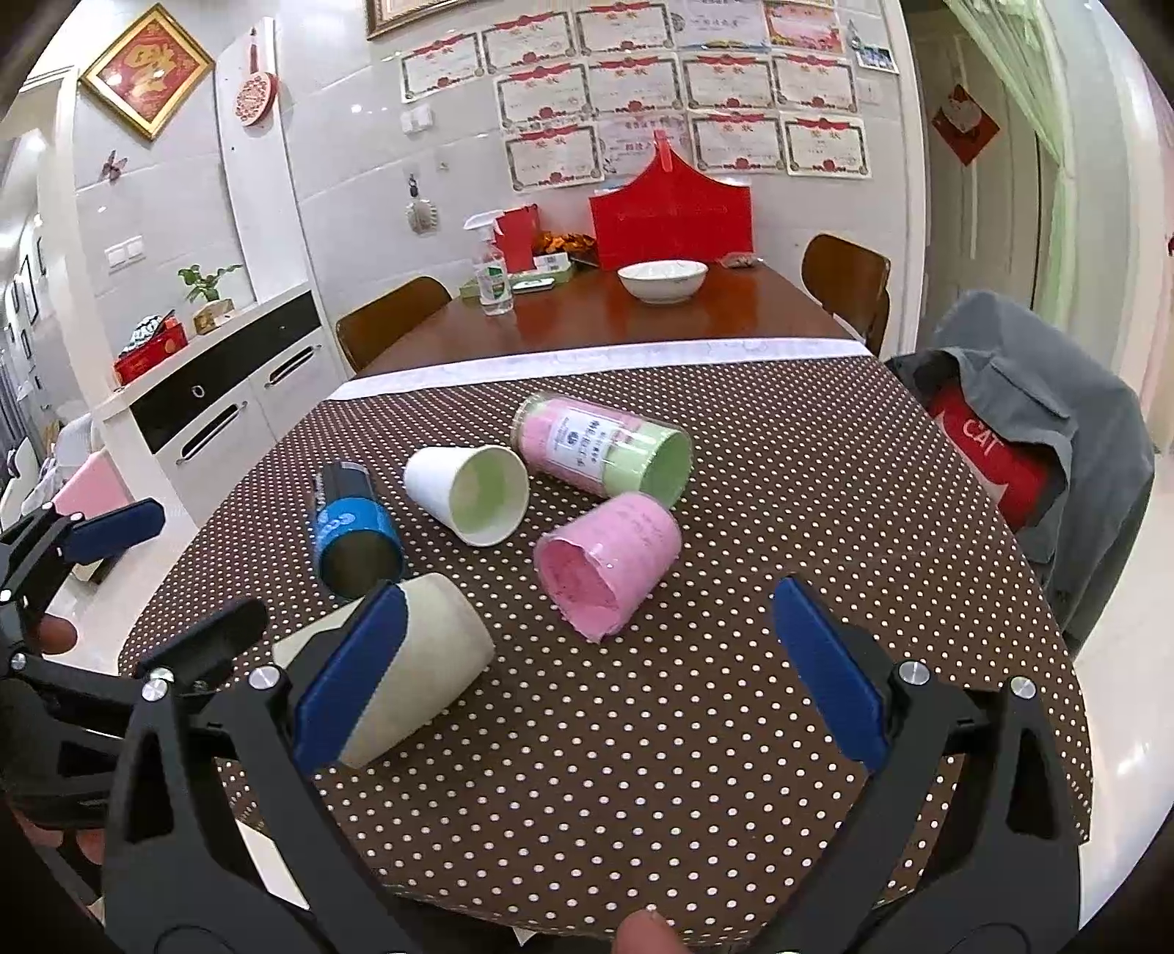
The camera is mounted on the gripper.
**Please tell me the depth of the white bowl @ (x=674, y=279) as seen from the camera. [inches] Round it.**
29

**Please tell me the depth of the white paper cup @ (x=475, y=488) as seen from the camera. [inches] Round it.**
13

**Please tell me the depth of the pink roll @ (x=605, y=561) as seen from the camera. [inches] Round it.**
9

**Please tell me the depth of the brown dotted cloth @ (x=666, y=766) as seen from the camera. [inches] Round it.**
7

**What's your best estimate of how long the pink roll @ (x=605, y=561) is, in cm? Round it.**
9

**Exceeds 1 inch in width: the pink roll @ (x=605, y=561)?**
Yep

